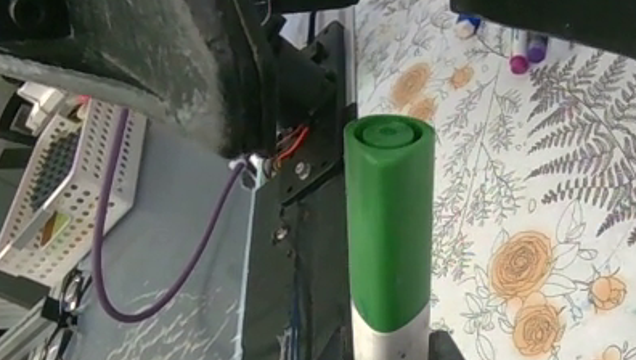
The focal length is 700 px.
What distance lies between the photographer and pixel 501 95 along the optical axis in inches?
17.34

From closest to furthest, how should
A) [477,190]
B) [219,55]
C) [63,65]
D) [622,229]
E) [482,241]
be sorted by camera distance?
1. [219,55]
2. [63,65]
3. [622,229]
4. [482,241]
5. [477,190]

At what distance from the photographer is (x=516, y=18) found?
0.506 feet

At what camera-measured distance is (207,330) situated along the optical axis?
573 millimetres

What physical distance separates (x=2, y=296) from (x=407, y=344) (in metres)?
2.62

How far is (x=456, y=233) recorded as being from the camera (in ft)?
1.33

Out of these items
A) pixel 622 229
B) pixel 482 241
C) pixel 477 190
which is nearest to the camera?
pixel 622 229

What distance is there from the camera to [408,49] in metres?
0.56

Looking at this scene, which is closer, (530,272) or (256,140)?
(256,140)

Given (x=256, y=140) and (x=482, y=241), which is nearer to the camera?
(x=256, y=140)

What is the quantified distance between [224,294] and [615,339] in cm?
36.0

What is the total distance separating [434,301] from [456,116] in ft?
0.45

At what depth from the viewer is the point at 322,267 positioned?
19.40 inches

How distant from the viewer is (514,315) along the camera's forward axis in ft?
1.11

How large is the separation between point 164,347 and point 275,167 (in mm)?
185

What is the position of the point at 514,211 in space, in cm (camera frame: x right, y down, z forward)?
(10.9, 1.7, 37.8)

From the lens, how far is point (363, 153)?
90mm

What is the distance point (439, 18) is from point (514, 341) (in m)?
0.30

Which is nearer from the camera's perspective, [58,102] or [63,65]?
[63,65]

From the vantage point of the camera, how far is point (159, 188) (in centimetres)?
83.8

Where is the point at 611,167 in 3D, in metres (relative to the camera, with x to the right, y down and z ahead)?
(0.149, -0.007, 0.341)

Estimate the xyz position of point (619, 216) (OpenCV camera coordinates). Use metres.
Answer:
(0.145, 0.017, 0.322)

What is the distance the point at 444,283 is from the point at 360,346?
29.4cm
